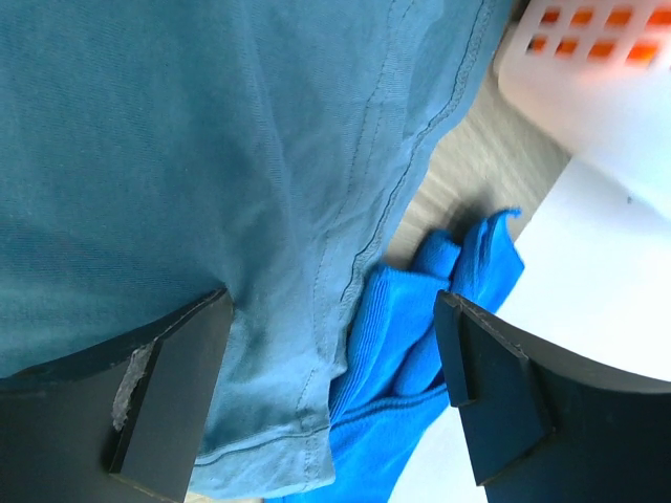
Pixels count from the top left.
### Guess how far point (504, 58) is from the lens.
Approximately 17.9 centimetres.

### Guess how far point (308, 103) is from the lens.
Approximately 13.5 centimetres.

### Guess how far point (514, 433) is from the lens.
Approximately 8.7 centimetres.

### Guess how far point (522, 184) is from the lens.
Approximately 27.1 centimetres.

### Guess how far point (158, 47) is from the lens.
Approximately 10.0 centimetres.

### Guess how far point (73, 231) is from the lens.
Approximately 10.7 centimetres.

